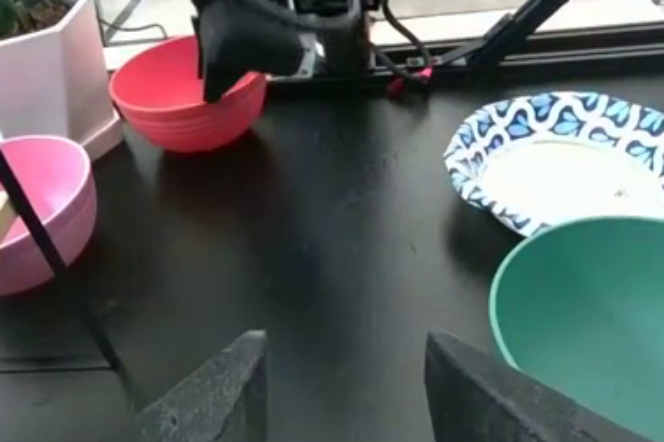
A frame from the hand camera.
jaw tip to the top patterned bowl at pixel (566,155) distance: 43.9 centimetres
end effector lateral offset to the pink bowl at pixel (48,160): left by 22.2 centimetres
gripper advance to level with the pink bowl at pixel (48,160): 38.2 centimetres
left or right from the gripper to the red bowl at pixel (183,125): left
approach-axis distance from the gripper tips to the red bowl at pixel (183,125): 42.2 centimetres
